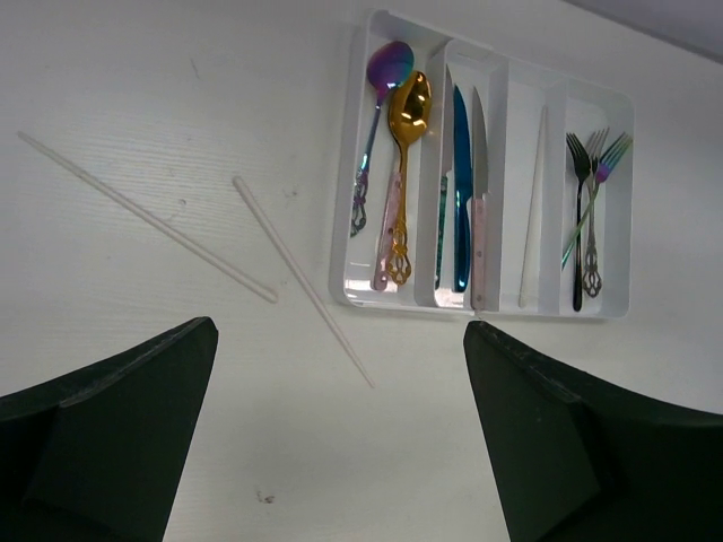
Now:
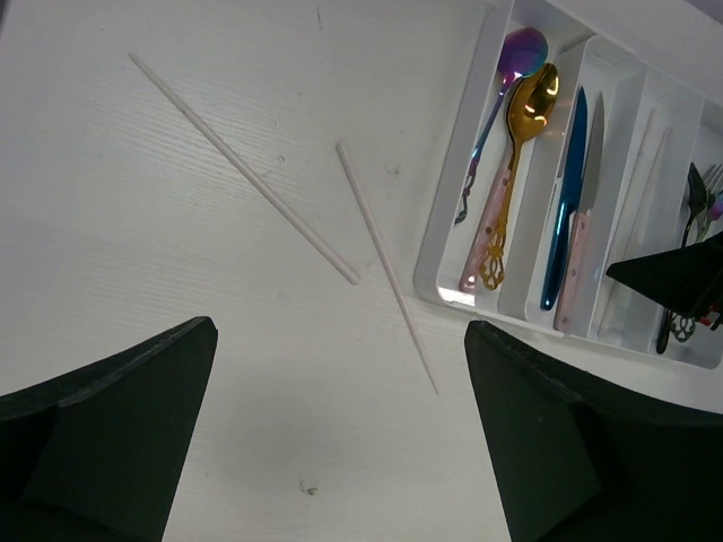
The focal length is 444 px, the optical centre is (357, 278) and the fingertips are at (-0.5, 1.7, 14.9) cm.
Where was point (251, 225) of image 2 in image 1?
[165, 268]
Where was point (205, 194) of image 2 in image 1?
[116, 248]
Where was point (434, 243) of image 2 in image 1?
[340, 251]
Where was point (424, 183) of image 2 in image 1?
[322, 199]
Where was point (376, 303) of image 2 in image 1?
[298, 315]
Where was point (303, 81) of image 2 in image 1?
[190, 128]
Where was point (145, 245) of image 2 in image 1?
[65, 304]
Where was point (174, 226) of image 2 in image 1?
[91, 282]
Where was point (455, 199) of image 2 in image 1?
[349, 208]
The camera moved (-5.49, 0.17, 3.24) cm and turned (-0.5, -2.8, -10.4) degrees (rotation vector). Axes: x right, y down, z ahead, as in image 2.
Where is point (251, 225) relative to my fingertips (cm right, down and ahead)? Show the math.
In image 1: (165, 268)
Lens distortion: small
With the camera's turn undone = (165, 268) rotated by (0.5, 2.8, 10.4) degrees = (195, 232)
Disparity in x = 195 - 251 = -56 px
Pixels from centre = 195 - 357 = -162 px
Depth = (focal length * move right - pixels from centre * move ahead) / disparity = (444 * (-5.49) - (-162) * 3.24) / (-56) = (-2437.56 - (-524.88)) / (-56) = -1912.68 / (-56) = 34.2 cm
Right of the camera = (x - centre x) * depth / focal length = (251 - 357) * 34.2 / 444 = -8.2 cm
Down from the camera = (y - centre y) * depth / focal length = (225 - 278) * 34.2 / 444 = -4.1 cm
From the fingertips = (right, down, depth) - fingertips = (-8.2, -4.1, 34.2) - (-0.5, 1.7, 14.9) = (-7.7, -5.8, 19.3) cm
Is that point where the fingertips would close? no
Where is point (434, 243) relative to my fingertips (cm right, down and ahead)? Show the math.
In image 1: (340, 251)
Lens distortion: small
With the camera's turn undone = (340, 251) rotated by (0.5, 2.8, 10.4) degrees = (367, 246)
Disparity in x = 367 - 434 = -67 px
Pixels from centre = 367 - 357 = 10 px
Depth = (focal length * move right - pixels from centre * move ahead) / disparity = (444 * (-5.49) - 10 * 3.24) / (-67) = (-2437.56 - 32.4) / (-67) = -2469.96 / (-67) = 36.9 cm
Right of the camera = (x - centre x) * depth / focal length = (434 - 357) * 36.9 / 444 = 6.4 cm
Down from the camera = (y - centre y) * depth / focal length = (243 - 278) * 36.9 / 444 = -2.9 cm
From the fingertips = (right, down, depth) - fingertips = (6.4, -2.9, 36.9) - (-0.5, 1.7, 14.9) = (6.9, -4.6, 22.0) cm
Is that point where the fingertips would close? no
